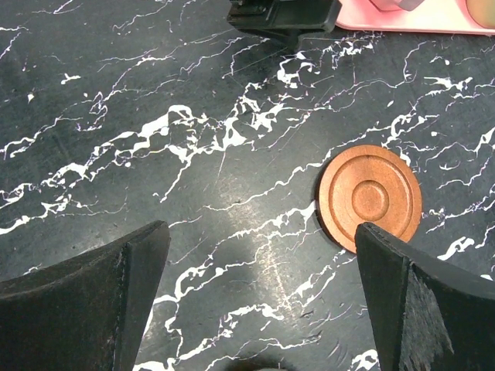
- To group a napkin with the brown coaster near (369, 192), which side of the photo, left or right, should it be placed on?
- right
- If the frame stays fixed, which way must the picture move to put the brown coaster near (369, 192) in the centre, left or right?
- left
